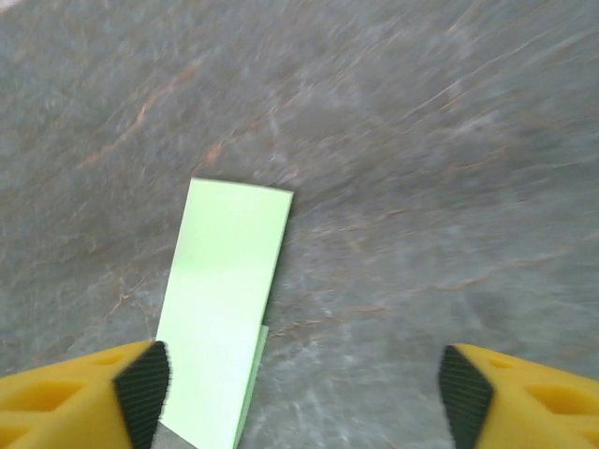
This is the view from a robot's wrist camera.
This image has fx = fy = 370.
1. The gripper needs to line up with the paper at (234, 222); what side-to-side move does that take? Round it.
I'd say 6 centimetres left.
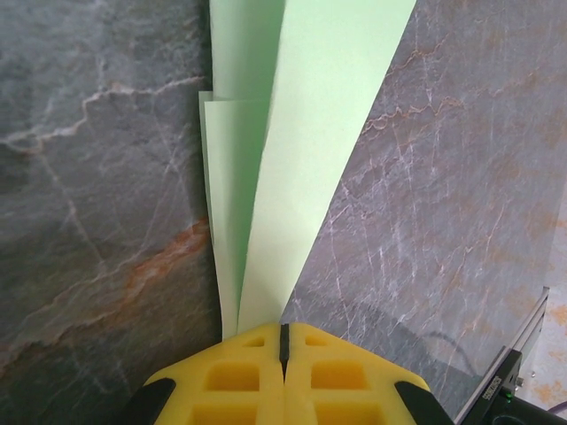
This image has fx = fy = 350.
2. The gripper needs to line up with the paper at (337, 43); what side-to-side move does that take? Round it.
I'd say 1 centimetre right.
